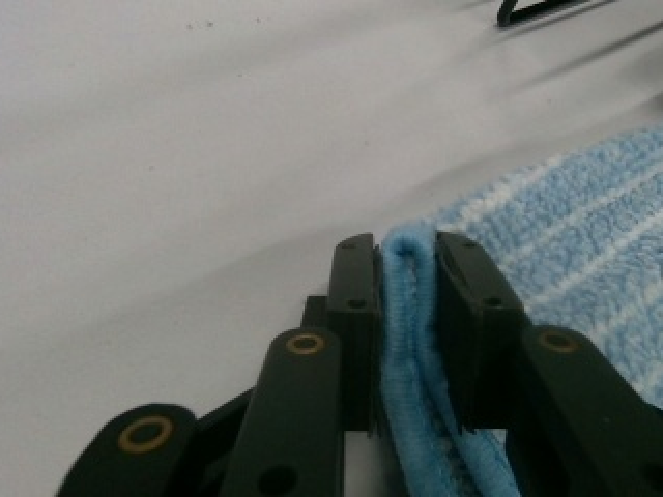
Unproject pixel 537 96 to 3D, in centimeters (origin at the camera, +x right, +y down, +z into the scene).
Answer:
(7.1, -5.3, 15.0)

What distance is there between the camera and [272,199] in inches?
4.78

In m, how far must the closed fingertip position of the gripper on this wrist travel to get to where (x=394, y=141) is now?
0.04

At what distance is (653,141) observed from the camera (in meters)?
0.12

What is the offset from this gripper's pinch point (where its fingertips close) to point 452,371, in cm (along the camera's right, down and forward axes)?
(0.5, 1.5, -3.3)

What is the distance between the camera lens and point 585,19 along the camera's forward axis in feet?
0.56

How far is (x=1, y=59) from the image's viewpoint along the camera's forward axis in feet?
0.42

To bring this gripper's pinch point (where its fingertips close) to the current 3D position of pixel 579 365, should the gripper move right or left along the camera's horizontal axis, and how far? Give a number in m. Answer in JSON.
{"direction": "right", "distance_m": 0.018}

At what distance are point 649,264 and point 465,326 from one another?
59 millimetres

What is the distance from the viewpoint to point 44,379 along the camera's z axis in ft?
0.32

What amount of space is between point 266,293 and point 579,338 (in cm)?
7.0

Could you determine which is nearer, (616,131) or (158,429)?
(158,429)

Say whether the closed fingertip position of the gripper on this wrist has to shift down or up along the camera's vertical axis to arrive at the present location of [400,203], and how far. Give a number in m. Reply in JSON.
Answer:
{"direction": "up", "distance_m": 0.020}

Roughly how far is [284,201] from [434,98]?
6.2 cm

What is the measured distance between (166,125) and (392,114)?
0.07 meters

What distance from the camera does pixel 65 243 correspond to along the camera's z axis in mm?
110

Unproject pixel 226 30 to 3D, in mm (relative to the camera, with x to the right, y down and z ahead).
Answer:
(-33, -69, 143)

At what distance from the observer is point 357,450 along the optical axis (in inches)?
3.60

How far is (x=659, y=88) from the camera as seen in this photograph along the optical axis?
0.16 metres

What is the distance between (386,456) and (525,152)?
0.332ft

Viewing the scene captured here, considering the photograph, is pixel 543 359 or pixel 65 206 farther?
pixel 65 206

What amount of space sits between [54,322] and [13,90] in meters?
0.07

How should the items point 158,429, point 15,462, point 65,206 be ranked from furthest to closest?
point 65,206 > point 15,462 > point 158,429

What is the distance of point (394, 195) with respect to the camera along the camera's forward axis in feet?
0.42

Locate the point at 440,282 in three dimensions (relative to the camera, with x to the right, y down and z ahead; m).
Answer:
(0.021, 0.007, 0.086)

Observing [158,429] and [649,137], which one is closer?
[158,429]

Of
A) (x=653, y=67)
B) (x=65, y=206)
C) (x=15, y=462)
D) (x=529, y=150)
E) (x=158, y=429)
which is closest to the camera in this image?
(x=158, y=429)
